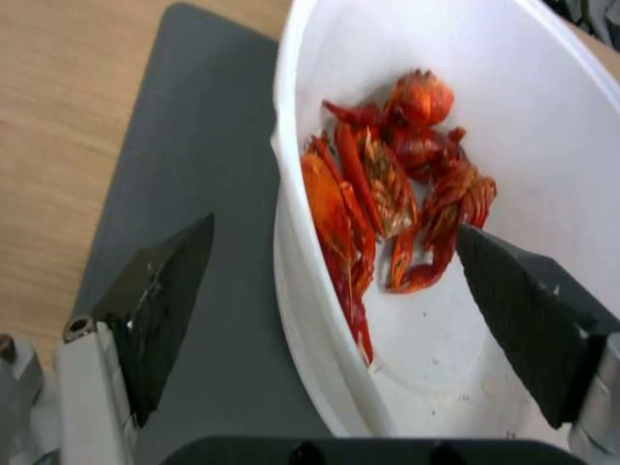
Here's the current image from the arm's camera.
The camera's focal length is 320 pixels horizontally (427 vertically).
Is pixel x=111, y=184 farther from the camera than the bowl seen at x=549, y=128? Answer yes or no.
no

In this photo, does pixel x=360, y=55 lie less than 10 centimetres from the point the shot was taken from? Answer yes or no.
no

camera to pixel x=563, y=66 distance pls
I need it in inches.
7.7 inches.

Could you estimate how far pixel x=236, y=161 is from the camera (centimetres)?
Roughly 20.5 centimetres.

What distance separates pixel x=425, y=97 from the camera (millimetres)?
202 millimetres, roughly.

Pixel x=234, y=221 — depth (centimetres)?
Looks like 19.0 centimetres.

